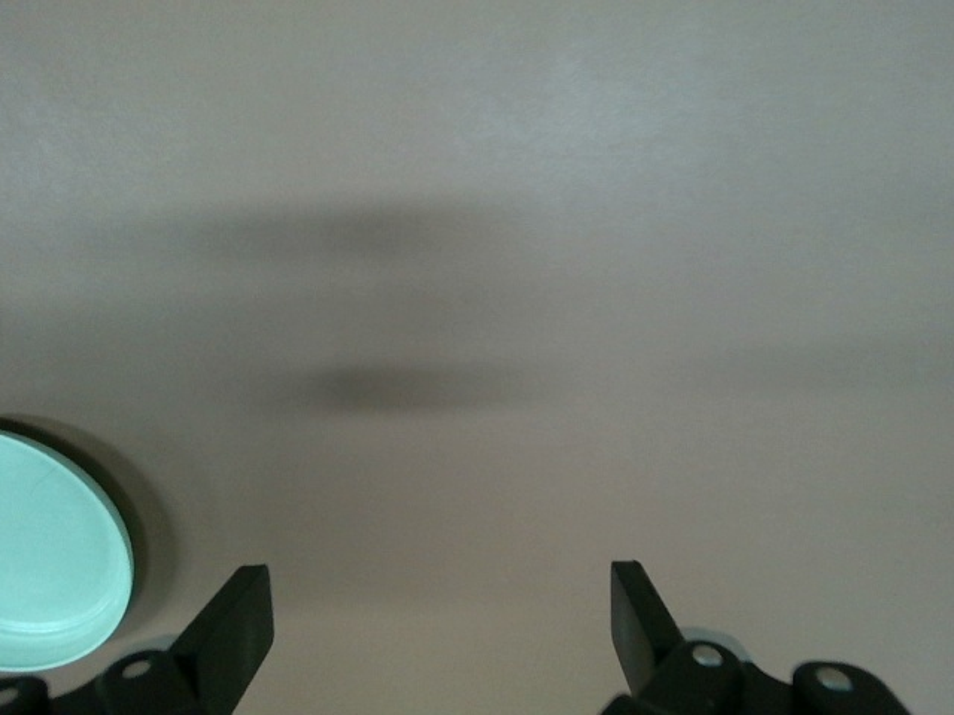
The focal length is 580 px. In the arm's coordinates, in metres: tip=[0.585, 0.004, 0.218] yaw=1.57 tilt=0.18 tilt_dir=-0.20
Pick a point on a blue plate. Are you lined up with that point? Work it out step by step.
Blue plate: at (64, 539)
Going straight down, the gripper lands at: (472, 352)
Offset right in the picture ≈ -0.302 m
Offset up in the picture ≈ -0.139 m
Picture right, in the arm's axes = (cos(yaw), sin(yaw)) = (cos(1.57), sin(1.57)) = (0.001, 1.000)
Picture up, in the arm's axes = (-sin(yaw), cos(yaw)) = (-1.000, 0.001)
Move = offset right × picture right + offset up × picture up = -0.302 × (0.001, 1.000) + (-0.139) × (-1.000, 0.001) = (0.139, -0.302) m
Goal = tip + move = (0.585, 0.004) + (0.139, -0.302) = (0.724, -0.298) m
Distance to move = √(0.139² + (-0.302)²) = 0.332 m
Lined up (within 0.02 m)? 0.332 ≥ 0.02, so no
